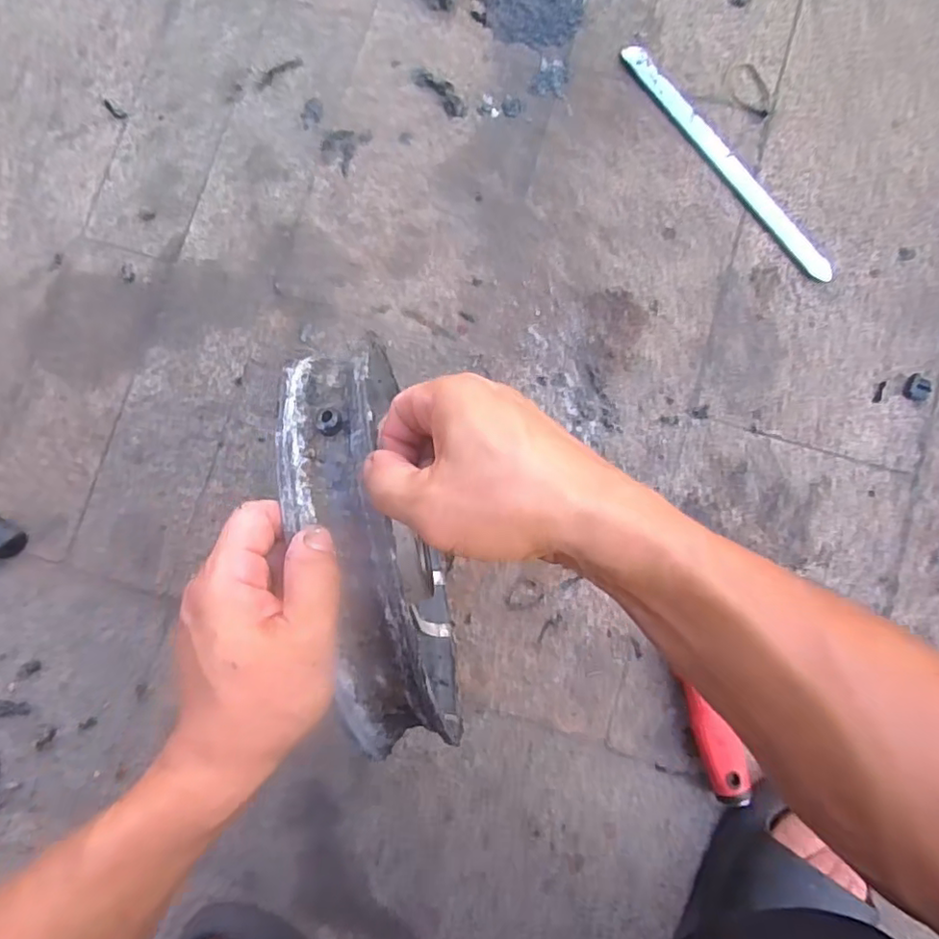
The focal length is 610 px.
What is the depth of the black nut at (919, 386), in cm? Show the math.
Opposite edges: (922, 374), (909, 400)
Real size ≈ 2.5 cm
Apparent size = √((922 - 909)² + (400 - 374)²) = 29 px
Depth = focal length × real size / apparent size = 610 × 2.5 / 29 = 52.6 cm
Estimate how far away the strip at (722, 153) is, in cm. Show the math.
Opposite edges: (623, 48), (829, 283)
Real size ≈ 28.9 cm
Apparent size = √((829 - 623)² + (283 - 48)²) = 313 px
Depth = focal length × real size / apparent size = 610 × 28.9 / 313 = 56.3 cm
